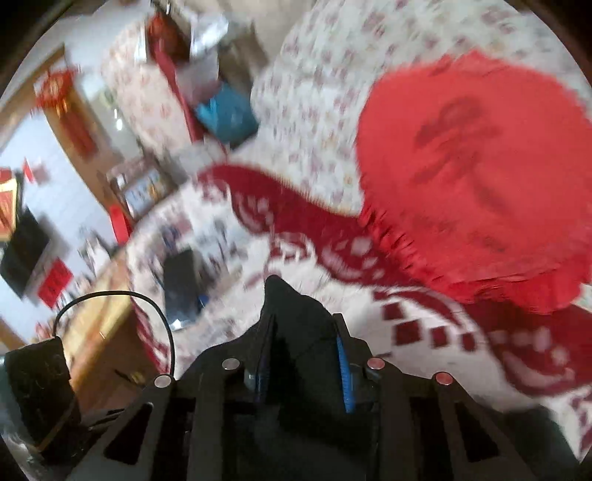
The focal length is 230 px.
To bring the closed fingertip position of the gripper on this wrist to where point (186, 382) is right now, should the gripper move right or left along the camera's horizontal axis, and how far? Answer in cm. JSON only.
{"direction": "left", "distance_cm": 4.2}

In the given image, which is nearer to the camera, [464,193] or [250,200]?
[464,193]

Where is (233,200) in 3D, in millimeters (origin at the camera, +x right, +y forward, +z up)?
(-138, 468, 134)

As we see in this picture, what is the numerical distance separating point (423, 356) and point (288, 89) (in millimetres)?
680

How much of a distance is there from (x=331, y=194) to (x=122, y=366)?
2.779ft

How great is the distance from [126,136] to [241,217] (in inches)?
59.89

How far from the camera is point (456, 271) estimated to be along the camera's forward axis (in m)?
0.207

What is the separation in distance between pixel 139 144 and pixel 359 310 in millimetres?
1739

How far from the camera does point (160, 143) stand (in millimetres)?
1136

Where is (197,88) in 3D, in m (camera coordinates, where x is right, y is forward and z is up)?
(-0.379, 0.617, 0.660)

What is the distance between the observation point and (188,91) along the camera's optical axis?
61.1cm

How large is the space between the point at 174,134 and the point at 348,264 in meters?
1.379

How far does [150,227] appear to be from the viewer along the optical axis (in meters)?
0.523

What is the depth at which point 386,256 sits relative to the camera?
0.282 meters

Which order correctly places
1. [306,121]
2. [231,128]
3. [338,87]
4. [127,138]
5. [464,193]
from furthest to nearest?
[127,138]
[231,128]
[306,121]
[338,87]
[464,193]

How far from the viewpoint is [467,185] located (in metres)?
0.174

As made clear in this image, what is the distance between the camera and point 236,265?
423mm

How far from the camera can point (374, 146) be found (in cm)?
26.8

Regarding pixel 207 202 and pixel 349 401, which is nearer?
pixel 349 401

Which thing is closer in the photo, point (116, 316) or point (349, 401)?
point (349, 401)

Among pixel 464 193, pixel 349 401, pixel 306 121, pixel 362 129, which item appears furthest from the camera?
pixel 306 121

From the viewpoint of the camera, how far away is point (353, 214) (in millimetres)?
393

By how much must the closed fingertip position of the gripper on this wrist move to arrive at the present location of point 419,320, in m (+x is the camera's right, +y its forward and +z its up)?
(0.119, 0.070, -0.021)

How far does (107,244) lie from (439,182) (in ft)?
6.705

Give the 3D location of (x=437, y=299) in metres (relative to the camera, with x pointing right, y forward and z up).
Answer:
(0.147, 0.205, -0.039)

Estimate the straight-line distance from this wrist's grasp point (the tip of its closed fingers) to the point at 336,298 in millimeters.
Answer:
139

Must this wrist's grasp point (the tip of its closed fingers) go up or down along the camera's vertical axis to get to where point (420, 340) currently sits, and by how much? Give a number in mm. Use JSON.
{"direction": "down", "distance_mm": 37}
